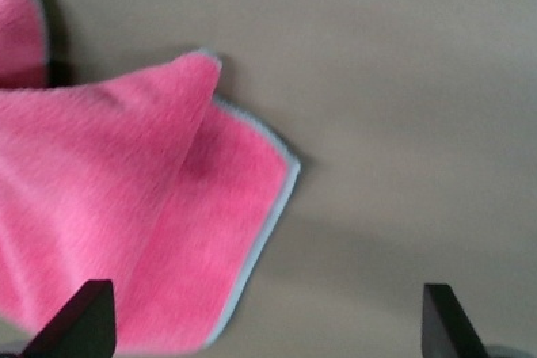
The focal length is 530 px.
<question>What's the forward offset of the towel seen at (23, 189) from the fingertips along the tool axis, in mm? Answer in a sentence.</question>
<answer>The forward offset of the towel seen at (23, 189) from the gripper's fingertips along the gripper's pointing direction is 62mm.</answer>
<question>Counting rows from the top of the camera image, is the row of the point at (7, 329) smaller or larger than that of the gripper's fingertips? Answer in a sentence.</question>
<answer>The row number is larger for the point at (7, 329).</answer>
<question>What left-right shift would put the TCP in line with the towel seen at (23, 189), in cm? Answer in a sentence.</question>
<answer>Relative to the jaws, the side-to-side position of the towel seen at (23, 189) is 11.0cm left.</answer>
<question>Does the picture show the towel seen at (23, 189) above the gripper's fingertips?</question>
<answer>Yes.</answer>
